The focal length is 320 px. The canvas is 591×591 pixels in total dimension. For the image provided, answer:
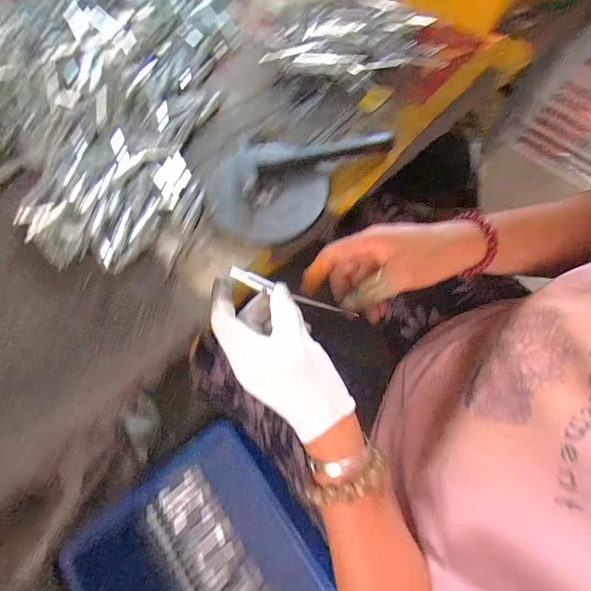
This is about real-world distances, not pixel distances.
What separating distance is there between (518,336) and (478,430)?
87 millimetres

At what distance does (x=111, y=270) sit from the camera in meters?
0.319

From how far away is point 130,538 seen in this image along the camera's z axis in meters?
0.474

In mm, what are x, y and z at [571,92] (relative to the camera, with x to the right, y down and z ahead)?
(886, -651, 1029)

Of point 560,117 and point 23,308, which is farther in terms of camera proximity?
point 560,117

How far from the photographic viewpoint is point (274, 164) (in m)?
0.348

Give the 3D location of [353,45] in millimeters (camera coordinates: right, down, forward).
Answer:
(78, -337, 431)

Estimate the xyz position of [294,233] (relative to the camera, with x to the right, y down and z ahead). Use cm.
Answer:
(-0.1, -6.4, 33.3)

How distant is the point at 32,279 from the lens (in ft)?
1.051

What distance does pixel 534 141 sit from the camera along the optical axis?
109.2cm

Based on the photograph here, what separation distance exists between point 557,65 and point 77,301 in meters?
1.344

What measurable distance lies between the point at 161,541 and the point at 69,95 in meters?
0.630

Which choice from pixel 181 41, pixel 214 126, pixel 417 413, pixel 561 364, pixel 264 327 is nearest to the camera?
pixel 561 364

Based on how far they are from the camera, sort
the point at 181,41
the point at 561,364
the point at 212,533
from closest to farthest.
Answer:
the point at 561,364 → the point at 181,41 → the point at 212,533

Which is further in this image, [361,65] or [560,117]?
[560,117]

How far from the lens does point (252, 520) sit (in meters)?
0.505

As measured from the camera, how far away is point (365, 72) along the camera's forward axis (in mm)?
422

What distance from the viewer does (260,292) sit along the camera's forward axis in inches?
11.47

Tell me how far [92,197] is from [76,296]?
104mm

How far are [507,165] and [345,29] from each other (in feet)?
3.063

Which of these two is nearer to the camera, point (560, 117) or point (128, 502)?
point (128, 502)

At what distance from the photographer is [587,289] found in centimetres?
25.7

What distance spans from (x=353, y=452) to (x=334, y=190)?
0.261m
